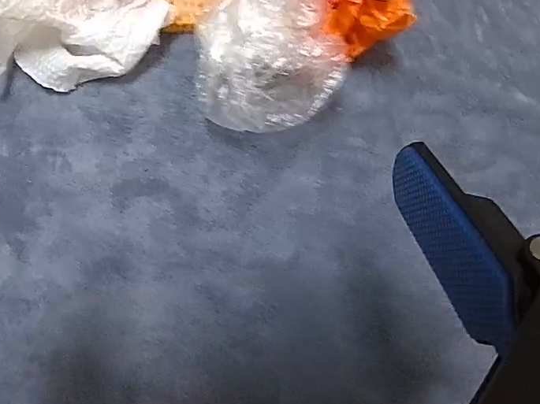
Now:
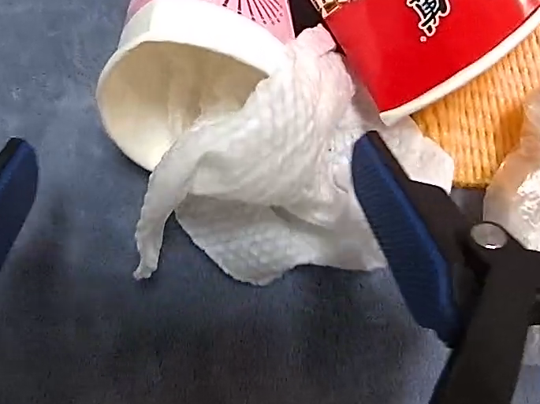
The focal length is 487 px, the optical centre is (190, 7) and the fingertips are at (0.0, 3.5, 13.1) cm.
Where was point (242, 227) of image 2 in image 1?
[43, 54]
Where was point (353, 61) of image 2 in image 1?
out of view
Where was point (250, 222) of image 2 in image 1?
[47, 50]
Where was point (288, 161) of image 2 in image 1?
out of view
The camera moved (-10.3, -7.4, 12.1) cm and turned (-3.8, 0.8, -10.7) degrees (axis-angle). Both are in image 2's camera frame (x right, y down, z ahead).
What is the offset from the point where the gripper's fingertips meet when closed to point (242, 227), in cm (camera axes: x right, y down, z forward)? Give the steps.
Match in image 1: (43, 54)
Lens distortion: too large to triangulate
Estimated depth: about 13.6 cm
Right of the camera: about 1.6 cm
Down from the camera: about 6.7 cm
From the fingertips = (right, down, depth) - fingertips = (1.6, 6.7, 13.6) - (0.0, 3.5, 13.1) = (1.6, 3.2, 0.5) cm
Between the fingers? no
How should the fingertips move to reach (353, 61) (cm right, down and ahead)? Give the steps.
Match in image 1: out of view, so can't triangulate
Estimated depth: about 14.5 cm
Right of the camera: about 5.1 cm
Down from the camera: about 1.7 cm
From the fingertips = (right, down, depth) - fingertips = (5.1, 1.7, 14.5) - (0.0, 3.5, 13.1) = (5.1, -1.8, 1.4) cm
Between the fingers? no
